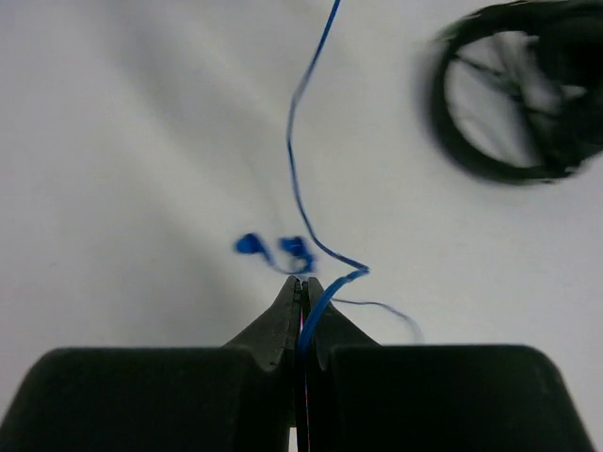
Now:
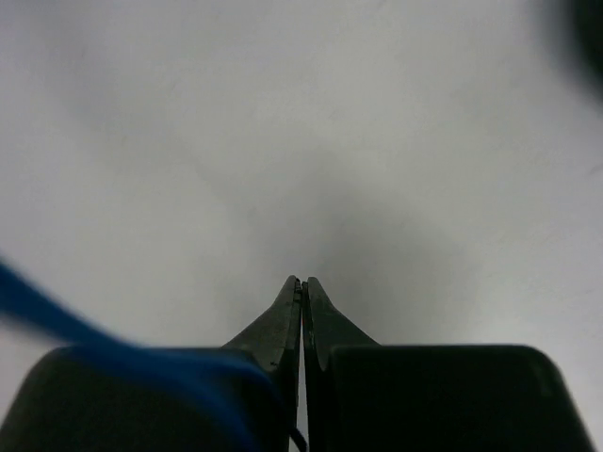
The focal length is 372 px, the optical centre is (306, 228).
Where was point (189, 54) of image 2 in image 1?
[226, 39]
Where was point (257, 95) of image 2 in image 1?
[275, 83]
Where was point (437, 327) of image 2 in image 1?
[367, 233]
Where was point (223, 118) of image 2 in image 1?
[250, 90]
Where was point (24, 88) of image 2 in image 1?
[64, 12]
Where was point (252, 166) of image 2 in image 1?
[268, 126]
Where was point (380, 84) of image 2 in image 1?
[351, 100]
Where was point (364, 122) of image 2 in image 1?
[340, 119]
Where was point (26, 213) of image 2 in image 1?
[66, 115]
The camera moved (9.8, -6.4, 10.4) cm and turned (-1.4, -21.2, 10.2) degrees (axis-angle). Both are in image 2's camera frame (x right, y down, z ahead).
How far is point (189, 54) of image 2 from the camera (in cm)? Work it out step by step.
Match in image 1: (226, 39)
Lens distortion: small
Without the rotation = (226, 39) rotated by (1.4, 21.2, -10.2) degrees = (332, 37)
Disparity in x = 332 - 189 = 143 px
Pixels from centre = 332 - 306 = 26 px
Depth = (focal length * move right - pixels from centre * move ahead) / disparity = (372 * 9.8 - 26 * 10.4) / 143 = (3645.6 - 270.4) / 143 = 3375.2 / 143 = 23.6 cm
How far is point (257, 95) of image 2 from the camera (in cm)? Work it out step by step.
Match in image 1: (275, 83)
Lens distortion: small
Without the rotation = (275, 83) rotated by (1.4, 21.2, -10.2) degrees = (388, 64)
Disparity in x = 388 - 257 = 131 px
Pixels from centre = 388 - 306 = 82 px
Depth = (focal length * move right - pixels from centre * move ahead) / disparity = (372 * 9.8 - 82 * 10.4) / 131 = (3645.6 - 852.8) / 131 = 2792.8 / 131 = 21.3 cm
